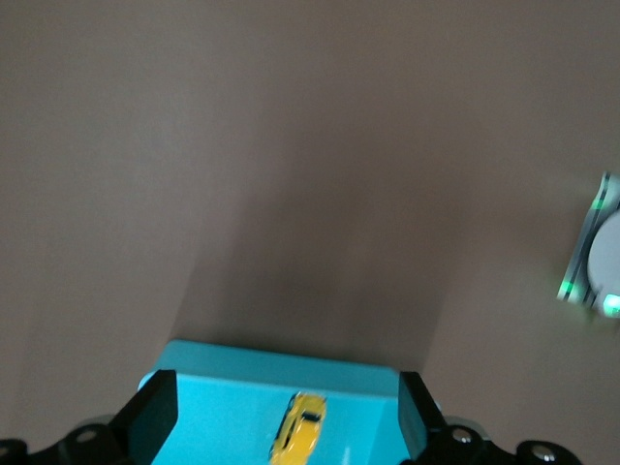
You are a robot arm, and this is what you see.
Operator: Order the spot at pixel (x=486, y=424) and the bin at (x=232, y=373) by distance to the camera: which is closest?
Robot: the bin at (x=232, y=373)
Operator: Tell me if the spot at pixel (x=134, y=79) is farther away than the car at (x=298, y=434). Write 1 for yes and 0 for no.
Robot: 0
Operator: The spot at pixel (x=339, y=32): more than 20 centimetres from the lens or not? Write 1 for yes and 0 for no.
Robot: 1
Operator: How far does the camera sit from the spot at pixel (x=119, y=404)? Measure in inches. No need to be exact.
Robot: 17 inches
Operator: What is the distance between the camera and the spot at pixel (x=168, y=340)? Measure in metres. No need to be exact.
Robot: 0.44 metres
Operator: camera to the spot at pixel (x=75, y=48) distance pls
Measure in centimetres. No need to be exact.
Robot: 38 centimetres
